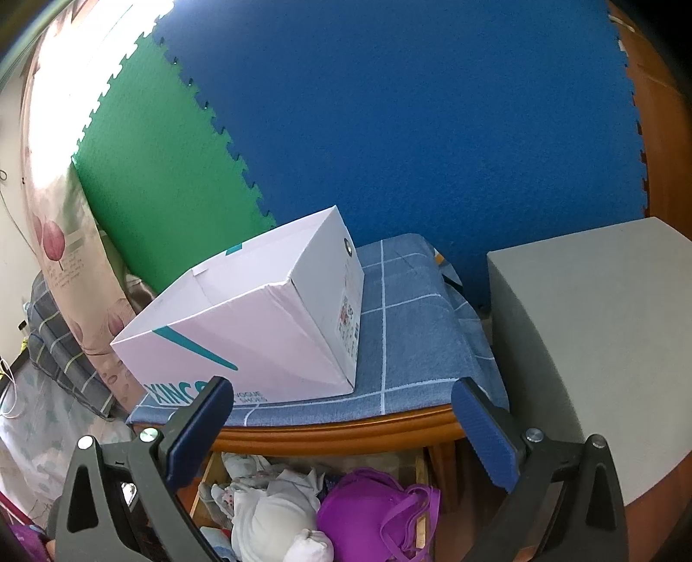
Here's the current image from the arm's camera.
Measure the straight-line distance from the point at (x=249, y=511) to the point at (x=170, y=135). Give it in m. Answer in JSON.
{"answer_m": 0.774}
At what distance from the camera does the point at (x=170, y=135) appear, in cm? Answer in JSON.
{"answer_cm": 44.9}
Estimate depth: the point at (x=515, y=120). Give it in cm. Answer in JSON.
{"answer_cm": 33.8}
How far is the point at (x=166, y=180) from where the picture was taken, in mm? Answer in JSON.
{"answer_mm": 529}
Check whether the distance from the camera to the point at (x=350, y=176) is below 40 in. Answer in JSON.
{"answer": true}
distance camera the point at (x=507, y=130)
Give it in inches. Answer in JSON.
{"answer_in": 14.0}
